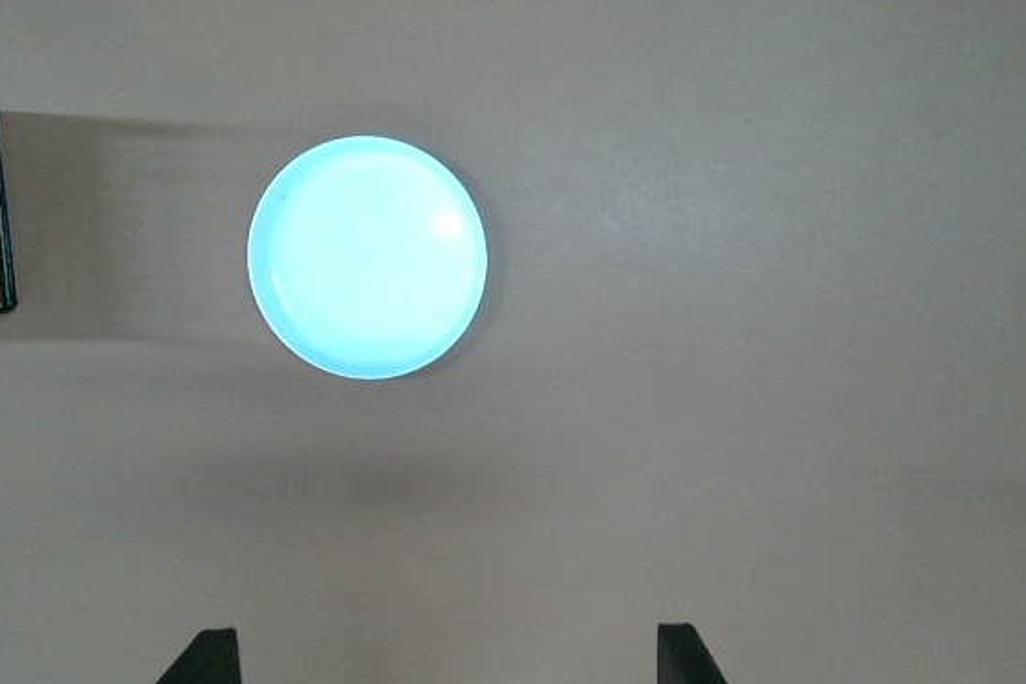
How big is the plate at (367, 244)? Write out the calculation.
Physical span ≈ 18.7 cm
Edges: (367, 136), (367, 378)
Span in the image = 378 - 136 = 242 px
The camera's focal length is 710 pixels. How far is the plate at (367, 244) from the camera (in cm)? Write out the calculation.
Distance from the camera = focal length * physical span / span in the image = 710 * 18.7 / 242 = 54.9 cm
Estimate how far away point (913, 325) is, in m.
0.563
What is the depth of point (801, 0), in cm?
52.8
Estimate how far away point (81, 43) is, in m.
0.542
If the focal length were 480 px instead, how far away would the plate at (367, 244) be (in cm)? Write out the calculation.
Distance from the camera = focal length * physical span / span in the image = 480 * 18.7 / 242 = 37.1 cm
